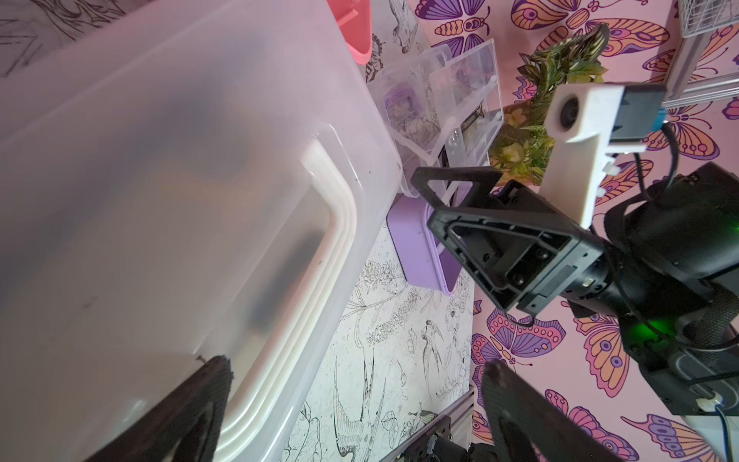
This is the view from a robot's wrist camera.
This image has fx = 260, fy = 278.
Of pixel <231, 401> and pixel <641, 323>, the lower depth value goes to pixel <231, 401>.
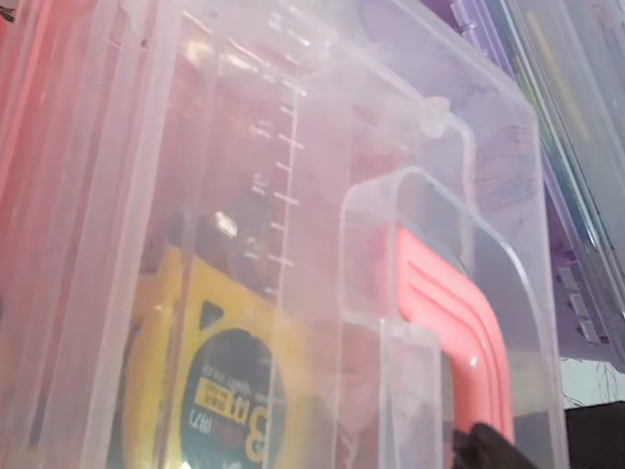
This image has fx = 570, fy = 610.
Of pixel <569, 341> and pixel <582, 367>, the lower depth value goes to pixel <569, 341>.
